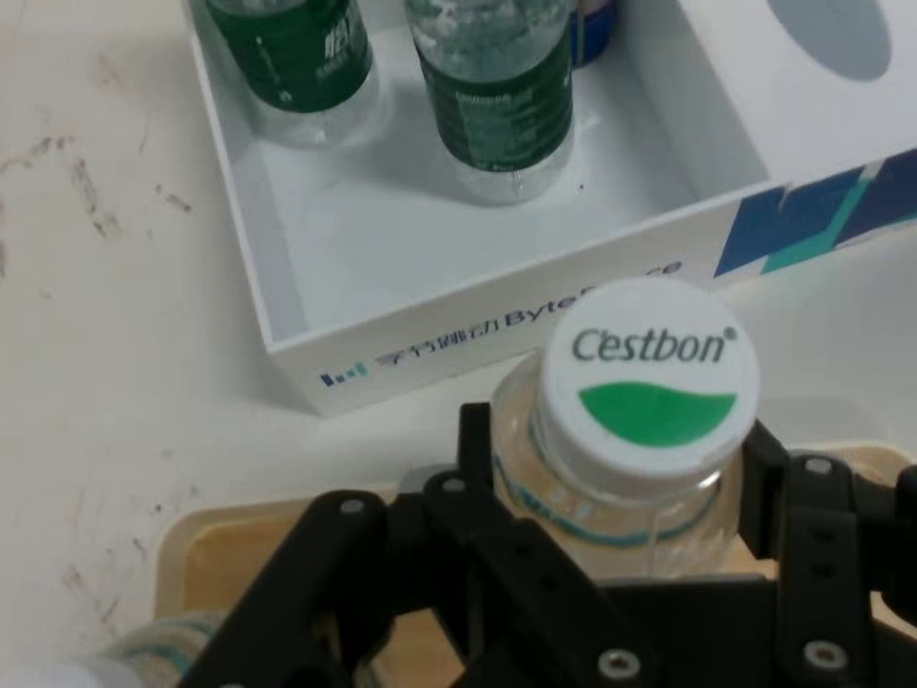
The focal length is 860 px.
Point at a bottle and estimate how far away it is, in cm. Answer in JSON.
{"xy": [495, 56], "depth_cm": 30.6}
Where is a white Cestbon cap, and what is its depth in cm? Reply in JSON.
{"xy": [648, 394], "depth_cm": 14.2}
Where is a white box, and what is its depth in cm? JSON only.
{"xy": [393, 285], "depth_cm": 39.3}
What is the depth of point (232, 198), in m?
0.329
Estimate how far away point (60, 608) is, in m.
0.357
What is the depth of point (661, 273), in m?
0.346
